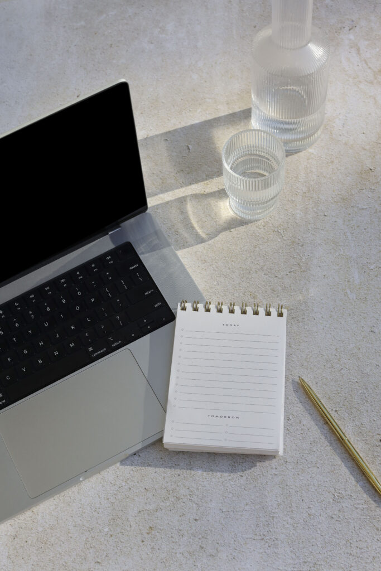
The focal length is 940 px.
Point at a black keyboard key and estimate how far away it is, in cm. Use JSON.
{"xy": [47, 376], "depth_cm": 96.3}
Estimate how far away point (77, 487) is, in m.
0.926
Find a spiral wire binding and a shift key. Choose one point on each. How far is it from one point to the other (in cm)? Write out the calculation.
Spiral wire binding: pixel (232, 308), depth ≈ 98.1 cm
Shift key: pixel (145, 306), depth ≈ 98.7 cm
Gap in the image plane ≈ 9.1 cm
Depth gap = 98.7 - 98.1 = 0.6 cm
Straight-line distance = √(gap in the image plane² + depth gap²) = √(9.1² + 0.6²) = 9.1 cm
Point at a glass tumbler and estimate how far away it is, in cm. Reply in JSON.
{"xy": [253, 172], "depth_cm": 107.2}
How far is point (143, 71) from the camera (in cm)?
117.8
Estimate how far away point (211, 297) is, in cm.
101.0
